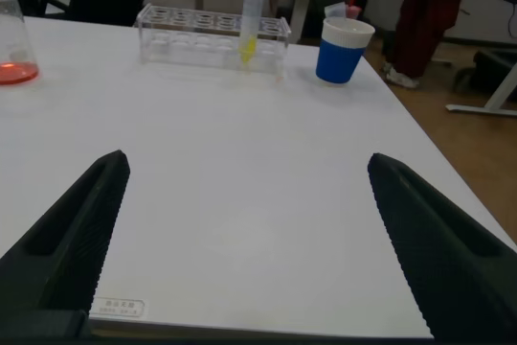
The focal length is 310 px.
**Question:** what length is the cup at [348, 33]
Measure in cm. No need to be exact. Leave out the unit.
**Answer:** 10

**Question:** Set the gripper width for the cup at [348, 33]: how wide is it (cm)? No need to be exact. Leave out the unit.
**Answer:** 7

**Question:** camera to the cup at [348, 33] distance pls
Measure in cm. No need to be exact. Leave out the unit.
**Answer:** 45

